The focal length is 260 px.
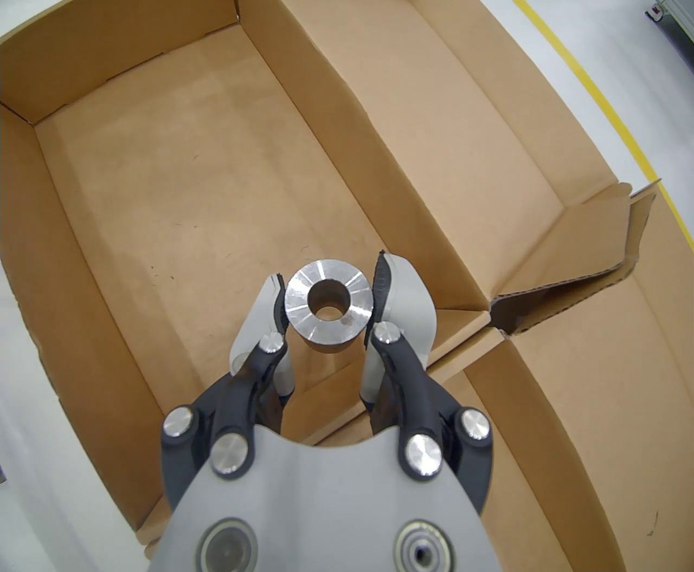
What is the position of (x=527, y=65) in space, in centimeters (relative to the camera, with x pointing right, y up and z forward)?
(19.5, 21.3, 24.0)

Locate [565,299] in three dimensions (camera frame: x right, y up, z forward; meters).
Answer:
(0.113, -0.012, 0.121)

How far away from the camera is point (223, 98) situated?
0.686ft

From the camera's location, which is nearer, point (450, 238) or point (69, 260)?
point (450, 238)

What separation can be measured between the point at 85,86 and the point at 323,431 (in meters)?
0.316

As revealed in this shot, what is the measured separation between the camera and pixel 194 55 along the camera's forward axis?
0.696 feet

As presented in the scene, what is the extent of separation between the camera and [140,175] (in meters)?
0.197

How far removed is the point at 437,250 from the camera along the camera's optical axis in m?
0.149

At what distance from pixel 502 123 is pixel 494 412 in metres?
0.263

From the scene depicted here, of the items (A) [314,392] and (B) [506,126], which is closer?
(A) [314,392]

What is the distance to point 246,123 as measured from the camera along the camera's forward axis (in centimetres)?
20.7

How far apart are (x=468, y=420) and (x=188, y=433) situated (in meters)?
0.074

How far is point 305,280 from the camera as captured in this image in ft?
0.369

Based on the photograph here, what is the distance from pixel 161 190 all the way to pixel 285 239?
103mm

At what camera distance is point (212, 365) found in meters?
0.182

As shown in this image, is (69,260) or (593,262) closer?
(593,262)

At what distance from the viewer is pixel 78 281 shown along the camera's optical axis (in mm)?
169
